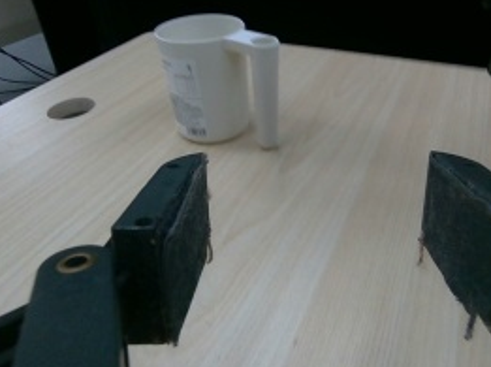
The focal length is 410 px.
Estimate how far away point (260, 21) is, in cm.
109.9
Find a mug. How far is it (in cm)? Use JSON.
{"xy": [202, 76], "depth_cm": 33.0}
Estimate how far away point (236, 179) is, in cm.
33.1
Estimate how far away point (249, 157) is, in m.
0.357
